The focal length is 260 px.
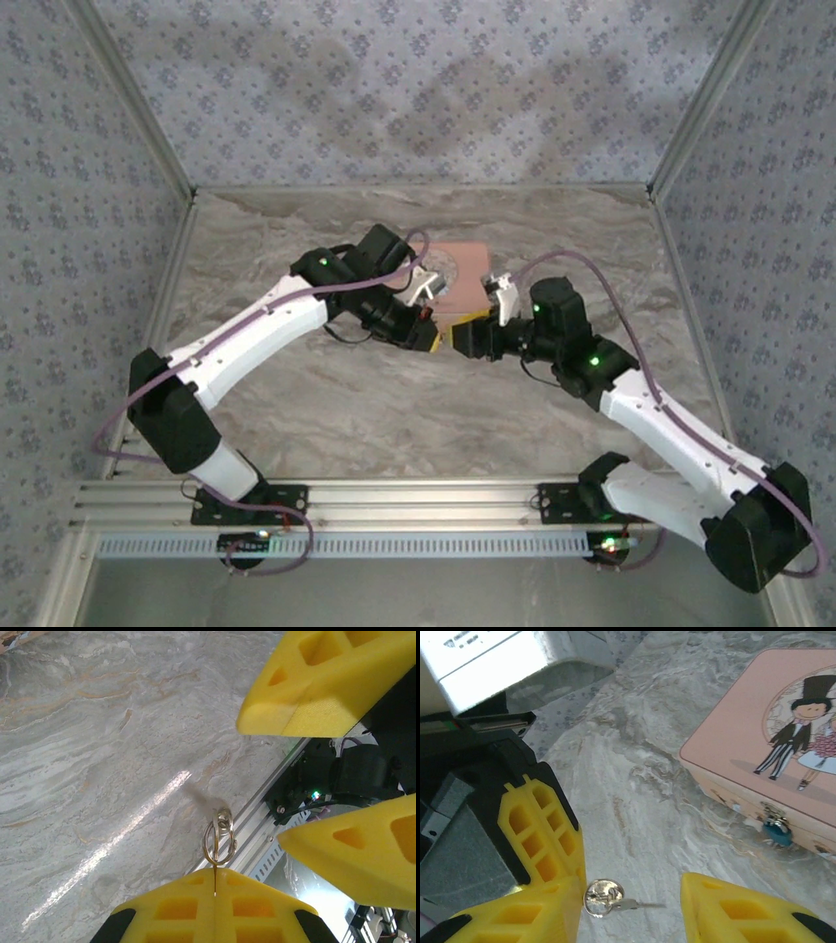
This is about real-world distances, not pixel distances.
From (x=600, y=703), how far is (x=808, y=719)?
1.633ft

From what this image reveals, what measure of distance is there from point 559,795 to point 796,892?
0.821 ft

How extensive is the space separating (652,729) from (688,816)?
20.5cm

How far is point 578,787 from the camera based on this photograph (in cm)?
52.0

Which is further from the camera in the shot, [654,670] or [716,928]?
[654,670]

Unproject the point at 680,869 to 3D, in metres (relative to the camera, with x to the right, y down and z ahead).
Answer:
(0.065, 0.103, 0.320)

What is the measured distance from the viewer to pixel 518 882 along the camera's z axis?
8.8cm

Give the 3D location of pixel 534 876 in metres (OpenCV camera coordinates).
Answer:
(-0.034, 0.032, 0.094)

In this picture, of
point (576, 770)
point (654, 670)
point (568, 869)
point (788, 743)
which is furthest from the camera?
point (654, 670)

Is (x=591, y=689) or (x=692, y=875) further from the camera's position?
(x=591, y=689)

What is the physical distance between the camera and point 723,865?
0.295 metres

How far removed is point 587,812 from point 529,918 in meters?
0.396

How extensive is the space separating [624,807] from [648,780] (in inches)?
2.27

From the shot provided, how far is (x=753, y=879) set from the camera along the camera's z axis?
271mm

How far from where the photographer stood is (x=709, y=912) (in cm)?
6.5

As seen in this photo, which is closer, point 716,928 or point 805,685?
point 716,928

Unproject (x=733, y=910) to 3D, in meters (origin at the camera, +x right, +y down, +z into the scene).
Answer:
(0.030, 0.035, 0.073)

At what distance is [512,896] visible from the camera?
0.075 metres

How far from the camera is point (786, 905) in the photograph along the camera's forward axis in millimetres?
67

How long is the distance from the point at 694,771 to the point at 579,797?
27.3 centimetres

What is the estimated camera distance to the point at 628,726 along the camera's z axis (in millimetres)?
536

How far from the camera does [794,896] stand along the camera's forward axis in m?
0.245

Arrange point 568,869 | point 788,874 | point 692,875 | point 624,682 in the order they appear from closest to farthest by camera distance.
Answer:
point 692,875
point 568,869
point 788,874
point 624,682
